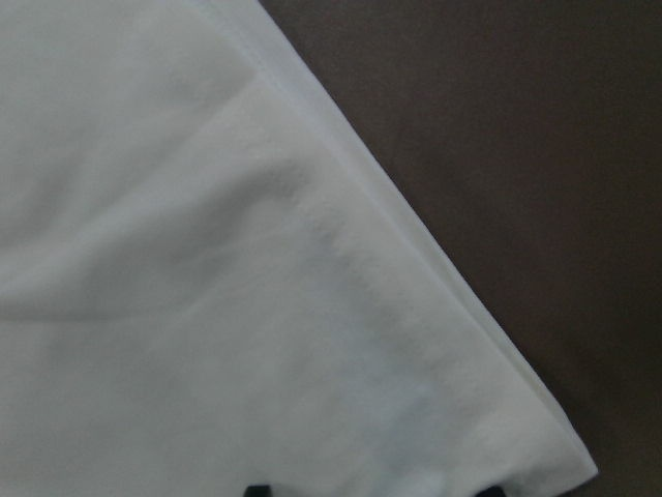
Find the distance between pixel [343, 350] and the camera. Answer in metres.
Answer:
0.148
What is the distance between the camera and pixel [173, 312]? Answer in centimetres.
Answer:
15.4
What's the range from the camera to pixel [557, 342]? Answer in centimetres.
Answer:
14.7
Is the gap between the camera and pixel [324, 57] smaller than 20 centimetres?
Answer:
yep
